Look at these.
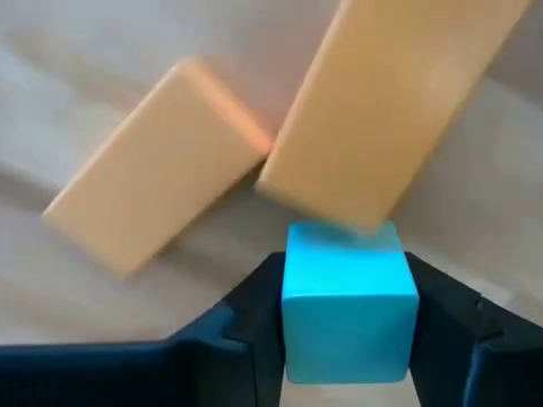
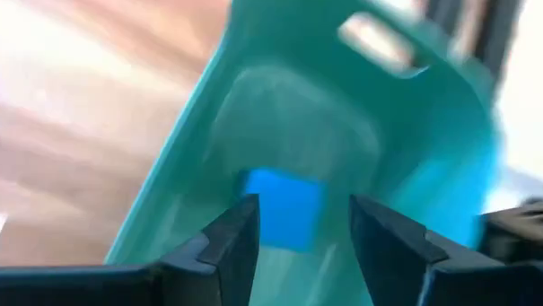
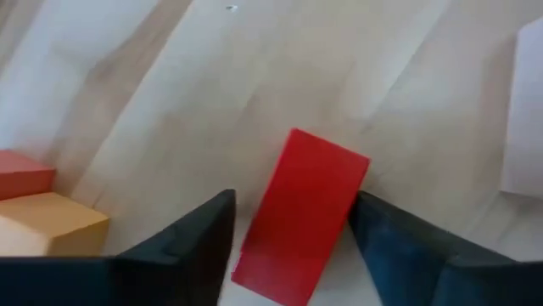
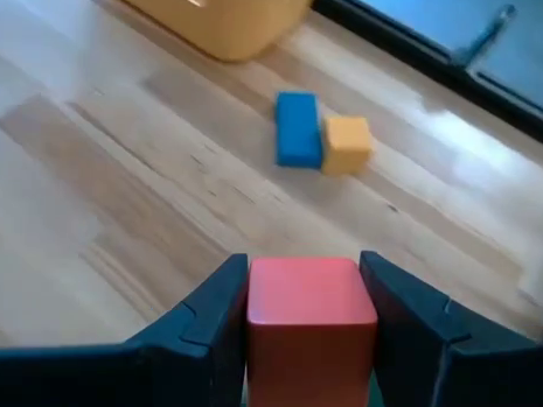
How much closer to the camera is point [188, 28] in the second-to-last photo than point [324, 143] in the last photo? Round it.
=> 16 centimeters.
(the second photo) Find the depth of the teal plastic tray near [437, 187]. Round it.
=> 17 centimeters.
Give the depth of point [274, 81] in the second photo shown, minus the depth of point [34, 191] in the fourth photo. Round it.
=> -5 centimeters.
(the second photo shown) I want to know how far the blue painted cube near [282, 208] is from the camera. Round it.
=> 16 centimeters.
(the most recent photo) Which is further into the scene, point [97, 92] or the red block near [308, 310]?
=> Point [97, 92].
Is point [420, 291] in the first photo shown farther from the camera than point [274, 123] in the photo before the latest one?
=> No.
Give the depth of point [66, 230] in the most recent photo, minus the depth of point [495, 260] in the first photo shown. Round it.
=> 11 centimeters.
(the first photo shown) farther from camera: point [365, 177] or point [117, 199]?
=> Point [117, 199].
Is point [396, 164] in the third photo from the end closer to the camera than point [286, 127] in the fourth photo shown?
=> Yes.
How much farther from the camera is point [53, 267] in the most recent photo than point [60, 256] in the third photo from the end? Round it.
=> 6 centimeters.
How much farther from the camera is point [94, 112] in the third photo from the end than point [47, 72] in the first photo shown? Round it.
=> 6 centimeters.
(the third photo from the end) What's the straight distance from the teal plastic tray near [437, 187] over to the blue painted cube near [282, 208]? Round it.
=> 9 centimeters.
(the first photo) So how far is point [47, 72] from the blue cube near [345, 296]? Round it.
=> 10 centimeters.
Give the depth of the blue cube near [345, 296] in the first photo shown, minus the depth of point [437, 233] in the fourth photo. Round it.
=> -19 centimeters.
